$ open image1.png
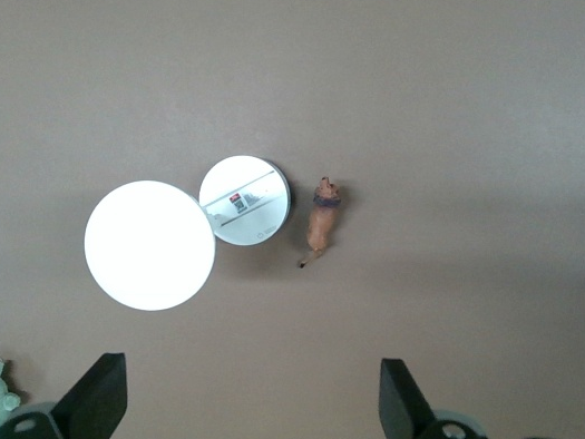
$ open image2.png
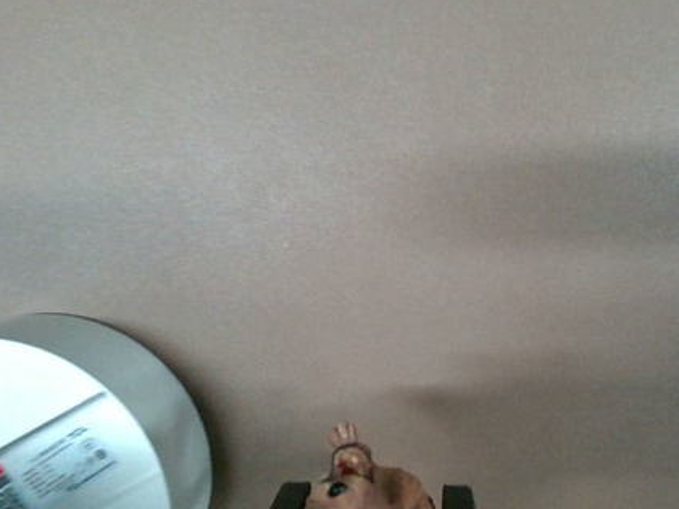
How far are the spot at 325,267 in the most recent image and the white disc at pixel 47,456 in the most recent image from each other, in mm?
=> approximately 114 mm
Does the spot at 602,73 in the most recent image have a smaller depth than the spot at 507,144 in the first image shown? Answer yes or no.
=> yes
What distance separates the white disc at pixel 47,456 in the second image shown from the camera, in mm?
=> approximately 219 mm
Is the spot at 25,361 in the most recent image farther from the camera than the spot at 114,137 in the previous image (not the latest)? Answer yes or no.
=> no
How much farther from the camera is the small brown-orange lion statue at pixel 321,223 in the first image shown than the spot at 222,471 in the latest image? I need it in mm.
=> 294 mm
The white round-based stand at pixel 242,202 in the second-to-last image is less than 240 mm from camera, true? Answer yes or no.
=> no
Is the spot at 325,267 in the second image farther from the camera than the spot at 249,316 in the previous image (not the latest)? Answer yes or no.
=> no
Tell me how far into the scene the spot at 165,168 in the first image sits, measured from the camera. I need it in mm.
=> approximately 600 mm
